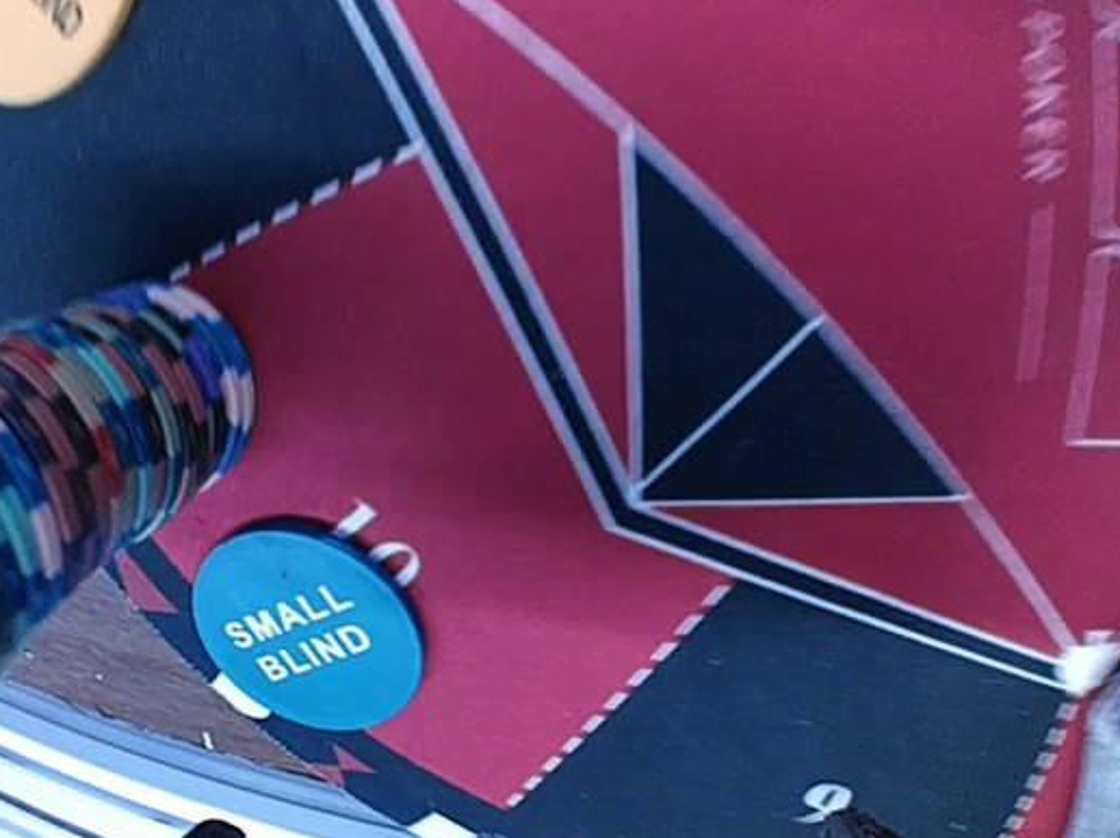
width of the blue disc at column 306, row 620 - 4.8 cm
